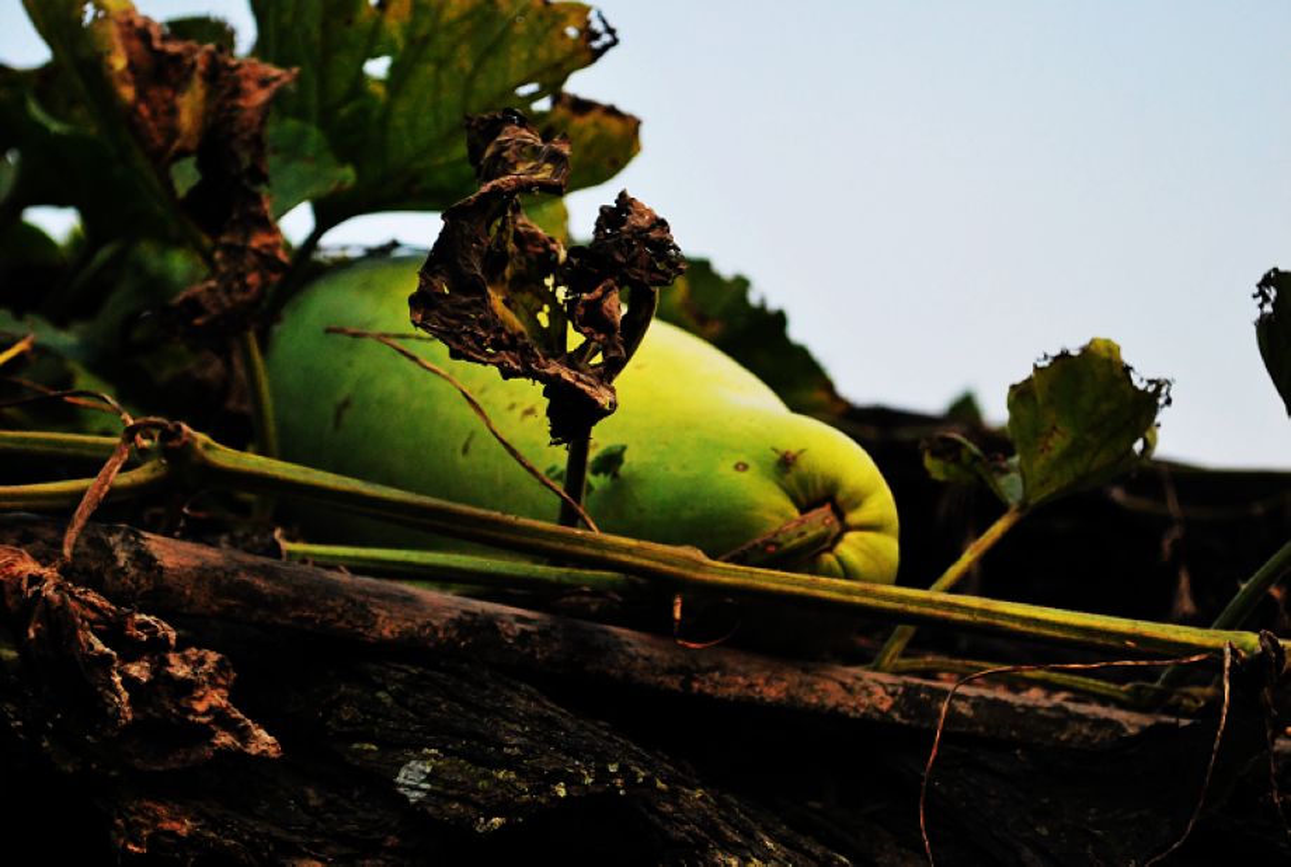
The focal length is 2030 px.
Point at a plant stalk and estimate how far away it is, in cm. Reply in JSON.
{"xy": [459, 567], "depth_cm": 88.3}
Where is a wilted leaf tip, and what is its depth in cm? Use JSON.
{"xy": [540, 278], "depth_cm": 82.1}
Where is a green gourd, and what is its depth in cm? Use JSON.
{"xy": [658, 422], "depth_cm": 95.6}
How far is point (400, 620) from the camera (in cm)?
83.6
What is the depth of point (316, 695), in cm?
81.7
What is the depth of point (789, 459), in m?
0.927
